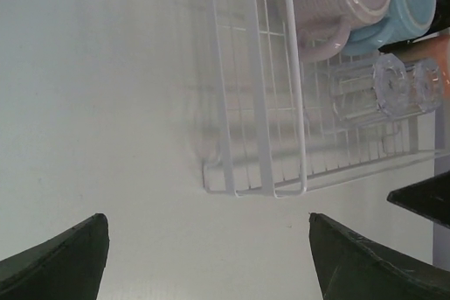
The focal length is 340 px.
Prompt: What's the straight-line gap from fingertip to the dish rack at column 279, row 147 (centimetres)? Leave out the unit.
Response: 31.3

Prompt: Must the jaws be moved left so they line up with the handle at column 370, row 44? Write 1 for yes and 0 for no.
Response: 0

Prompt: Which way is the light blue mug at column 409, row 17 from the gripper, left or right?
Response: right

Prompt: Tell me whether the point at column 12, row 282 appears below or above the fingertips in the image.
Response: below

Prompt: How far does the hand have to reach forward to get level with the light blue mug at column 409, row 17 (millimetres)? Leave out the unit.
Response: 307

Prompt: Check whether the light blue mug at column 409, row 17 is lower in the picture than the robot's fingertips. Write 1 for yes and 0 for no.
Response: 0

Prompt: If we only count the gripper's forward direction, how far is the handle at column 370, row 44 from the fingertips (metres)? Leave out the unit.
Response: 0.297

